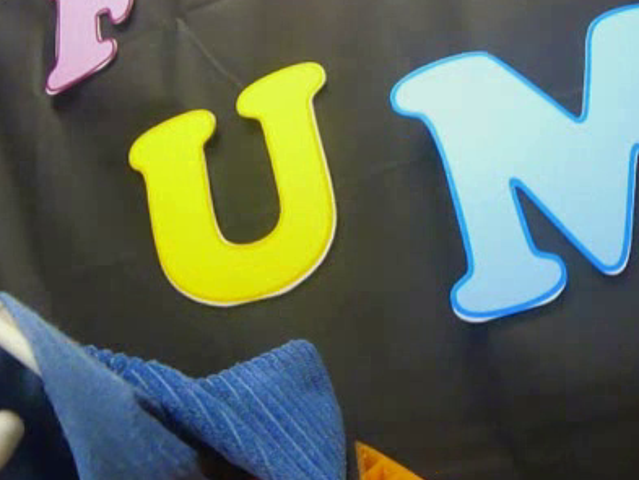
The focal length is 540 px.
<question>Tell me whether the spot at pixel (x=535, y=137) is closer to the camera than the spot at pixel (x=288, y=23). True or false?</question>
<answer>True</answer>
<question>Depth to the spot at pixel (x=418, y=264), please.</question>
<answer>~52.2 centimetres</answer>
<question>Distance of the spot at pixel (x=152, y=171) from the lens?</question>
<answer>~67.8 centimetres</answer>
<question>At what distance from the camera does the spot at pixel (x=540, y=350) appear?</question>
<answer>~45.8 centimetres</answer>
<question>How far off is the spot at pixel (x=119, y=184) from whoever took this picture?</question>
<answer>~70.3 centimetres</answer>
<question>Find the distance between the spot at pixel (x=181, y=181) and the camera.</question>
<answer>~65.7 centimetres</answer>
